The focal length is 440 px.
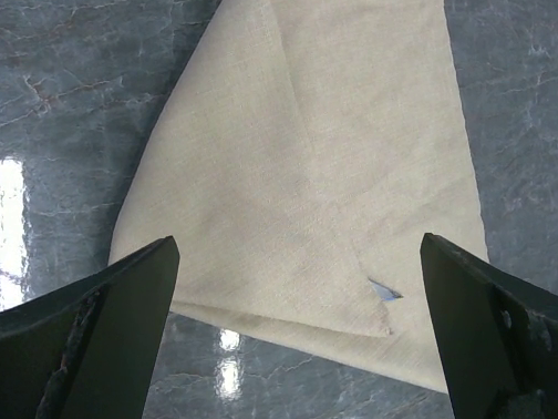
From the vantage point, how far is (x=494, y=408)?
0.093 metres

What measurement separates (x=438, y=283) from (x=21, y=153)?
0.231 meters

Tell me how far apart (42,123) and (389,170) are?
9.74 inches

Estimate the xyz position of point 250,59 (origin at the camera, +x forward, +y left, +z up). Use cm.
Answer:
(26.8, 1.7, 9.4)

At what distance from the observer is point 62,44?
0.810 ft

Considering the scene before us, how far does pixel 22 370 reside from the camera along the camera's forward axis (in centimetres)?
7.2

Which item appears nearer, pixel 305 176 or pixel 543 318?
pixel 543 318

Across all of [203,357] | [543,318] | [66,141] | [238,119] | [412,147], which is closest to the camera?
[543,318]

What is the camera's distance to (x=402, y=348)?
14.81 inches

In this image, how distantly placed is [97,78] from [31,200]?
7.9 cm

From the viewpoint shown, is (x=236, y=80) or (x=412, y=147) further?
(x=412, y=147)

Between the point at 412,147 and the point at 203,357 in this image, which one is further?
the point at 412,147

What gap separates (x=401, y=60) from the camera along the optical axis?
0.341 metres

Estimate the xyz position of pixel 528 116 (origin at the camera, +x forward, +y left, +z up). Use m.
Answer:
(0.416, -0.250, 0.093)

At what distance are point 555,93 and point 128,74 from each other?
41.5 centimetres

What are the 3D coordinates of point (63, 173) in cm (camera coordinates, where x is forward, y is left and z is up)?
(25.7, 12.5, 2.1)

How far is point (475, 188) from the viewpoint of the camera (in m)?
0.397

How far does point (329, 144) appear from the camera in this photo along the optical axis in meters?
0.326

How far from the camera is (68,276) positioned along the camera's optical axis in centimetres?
26.6

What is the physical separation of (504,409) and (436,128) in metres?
0.314

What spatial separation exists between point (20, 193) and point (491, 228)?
390 mm

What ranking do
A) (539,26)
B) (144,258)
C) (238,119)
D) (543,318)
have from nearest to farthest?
(543,318) → (144,258) → (238,119) → (539,26)

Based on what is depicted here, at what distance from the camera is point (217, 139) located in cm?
28.5
